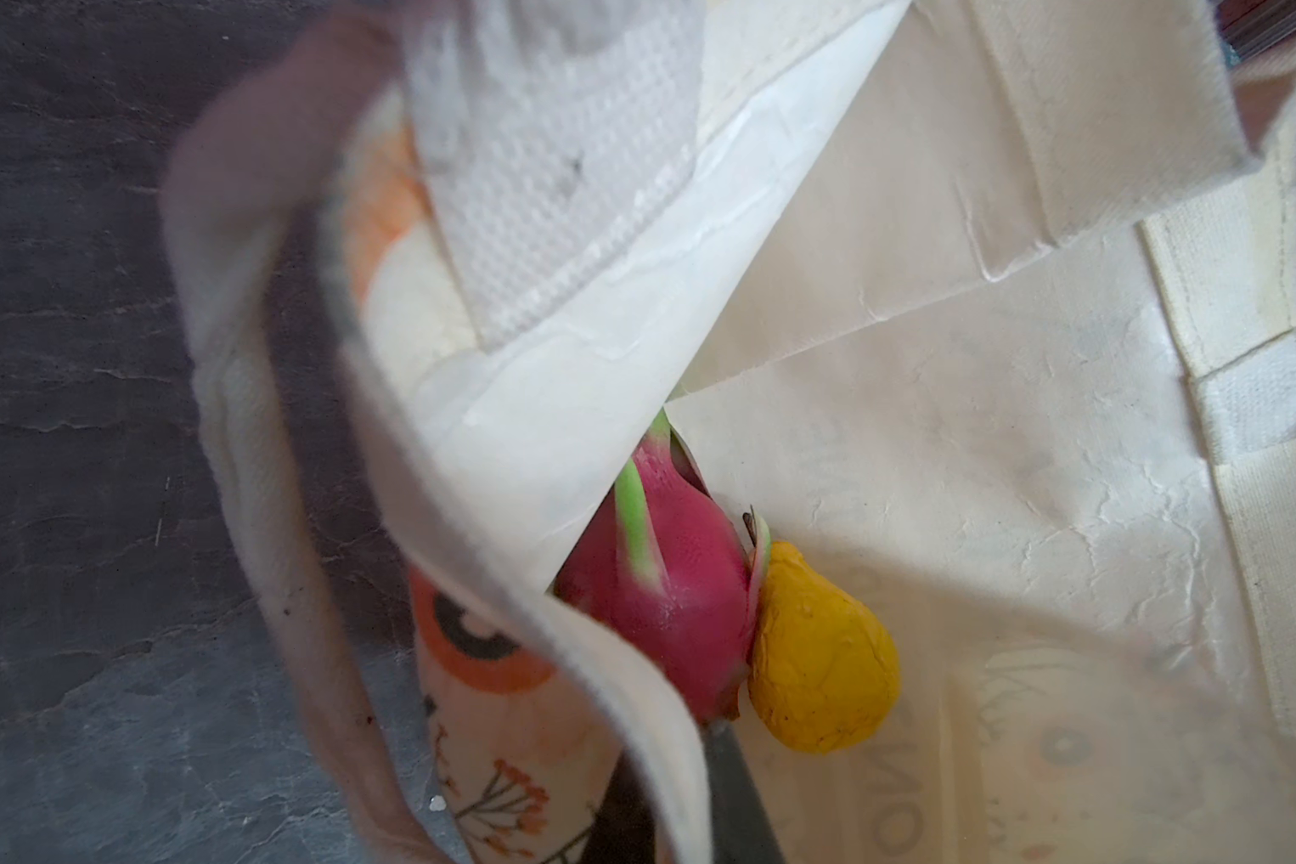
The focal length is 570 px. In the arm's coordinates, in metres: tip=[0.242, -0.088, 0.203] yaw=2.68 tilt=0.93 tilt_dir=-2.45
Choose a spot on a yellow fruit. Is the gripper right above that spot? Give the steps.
Yellow fruit: pixel (825, 679)
Where the gripper would land: (459, 699)
Gap right in the image ≈ 0.123 m
Gap up in the image ≈ 0.008 m
Image right, in the arm's axes = (cos(yaw), sin(yaw)) = (cos(2.68), sin(2.68)) = (-0.895, 0.445)
Image up, in the arm's axes = (-sin(yaw), cos(yaw)) = (-0.445, -0.895)
Move = gap right × image right + gap up × image up = 0.123 × (-0.895, 0.445) + 0.008 × (-0.445, -0.895) = (-0.114, 0.048) m
Goal = tip + move = (0.242, -0.088) + (-0.114, 0.048) = (0.128, -0.040) m
Distance to move = √((-0.114)² + 0.048²) = 0.124 m
Lined up (within 0.02 m)? 0.124 ≥ 0.02, so no
